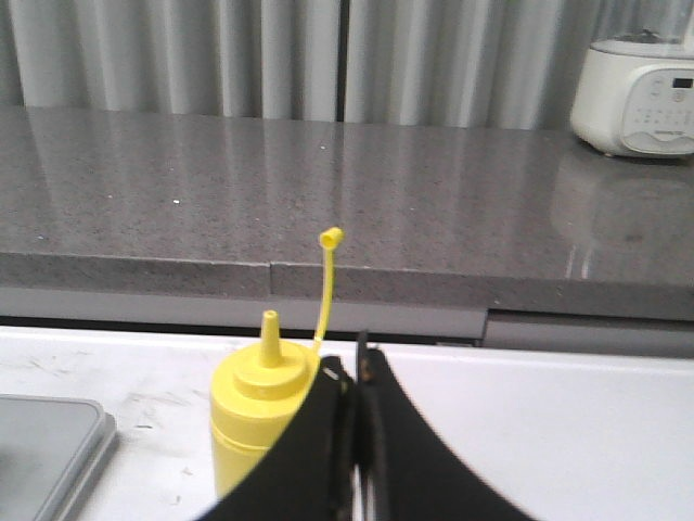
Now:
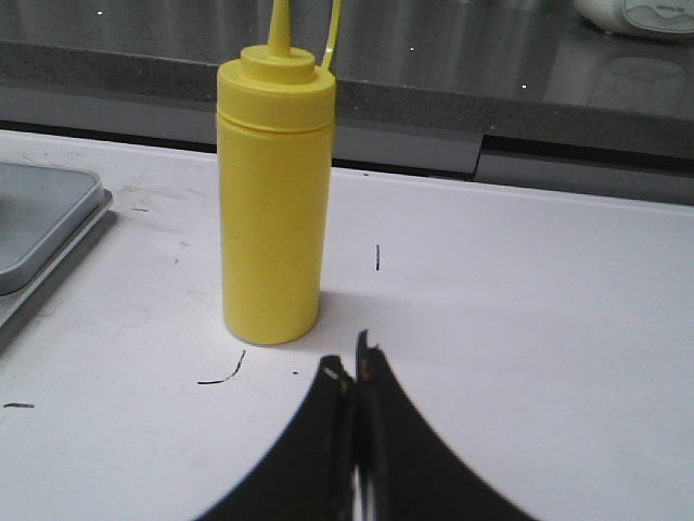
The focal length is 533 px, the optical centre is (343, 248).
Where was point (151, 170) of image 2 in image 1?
[157, 369]
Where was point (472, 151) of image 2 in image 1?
[478, 318]
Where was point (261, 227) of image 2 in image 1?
out of view
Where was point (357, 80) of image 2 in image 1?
[358, 267]
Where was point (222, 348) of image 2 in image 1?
out of view
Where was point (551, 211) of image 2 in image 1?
[567, 385]
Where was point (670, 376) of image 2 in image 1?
out of view
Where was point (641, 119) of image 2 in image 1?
[649, 289]
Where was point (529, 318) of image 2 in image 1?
out of view
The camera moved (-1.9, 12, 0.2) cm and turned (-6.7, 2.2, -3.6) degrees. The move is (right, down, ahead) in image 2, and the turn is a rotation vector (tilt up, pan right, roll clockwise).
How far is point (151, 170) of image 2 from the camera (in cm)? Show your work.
Match in image 1: (157, 369)
Lens distortion: small
Corrected for the turn = (157, 369) rotated by (6.7, -2.2, 3.6) degrees = (132, 294)
Disparity in y = 294 - 170 = 124 px
Pixels from centre = 294 - 248 = 46 px
Depth = (focal length × move down - pixels from centre × move ahead) / disparity = (533 × 12 - 46 × 0.2) / 124 = (6396 - 9.2) / 124 = 6386.8 / 124 = 51.5 cm
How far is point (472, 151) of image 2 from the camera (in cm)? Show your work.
Match in image 1: (478, 318)
Lens distortion: small
Corrected for the turn = (478, 318) rotated by (6.7, -2.2, 3.6) degrees = (453, 263)
Disparity in y = 263 - 151 = 112 px
Pixels from centre = 263 - 248 = 15 px
Depth = (focal length × move down - pixels from centre × move ahead) / disparity = (533 × 12 - 15 × 0.2) / 112 = (6396 - 3) / 112 = 6393 / 112 = 57.1 cm
